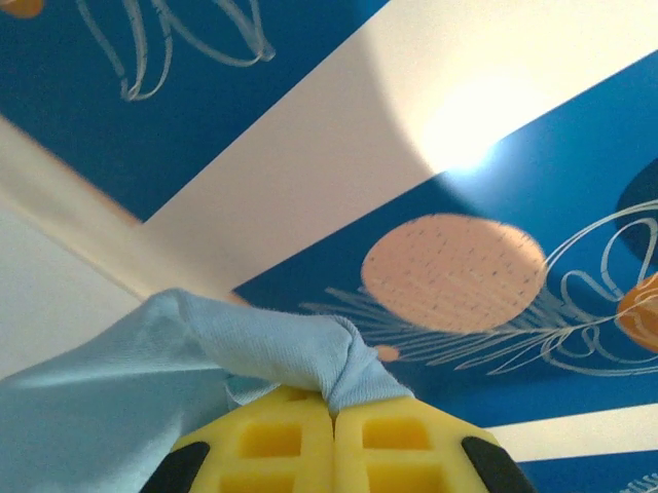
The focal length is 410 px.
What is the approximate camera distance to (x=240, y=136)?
338 mm

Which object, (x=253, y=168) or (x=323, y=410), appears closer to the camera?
(x=323, y=410)

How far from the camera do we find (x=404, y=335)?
0.48 m

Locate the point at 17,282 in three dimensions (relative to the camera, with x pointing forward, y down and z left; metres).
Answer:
(0.436, 0.040, 0.339)

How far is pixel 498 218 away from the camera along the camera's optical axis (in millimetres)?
344

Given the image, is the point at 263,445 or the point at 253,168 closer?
the point at 263,445

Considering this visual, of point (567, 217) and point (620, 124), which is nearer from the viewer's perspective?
point (620, 124)

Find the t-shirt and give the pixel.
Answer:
(123, 402)

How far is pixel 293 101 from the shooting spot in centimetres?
30.7

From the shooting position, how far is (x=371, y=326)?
18.98 inches

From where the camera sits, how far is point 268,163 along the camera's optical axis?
0.35 meters

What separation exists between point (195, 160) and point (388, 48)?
7.64 inches

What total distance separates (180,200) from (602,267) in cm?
40.1

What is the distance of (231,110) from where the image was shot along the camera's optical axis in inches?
12.71

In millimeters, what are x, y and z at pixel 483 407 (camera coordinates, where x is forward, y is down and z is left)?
(561, 226, -215)

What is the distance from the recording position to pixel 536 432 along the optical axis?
58.4 cm

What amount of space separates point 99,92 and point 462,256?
0.35 meters

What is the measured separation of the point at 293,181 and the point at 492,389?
1.271 ft
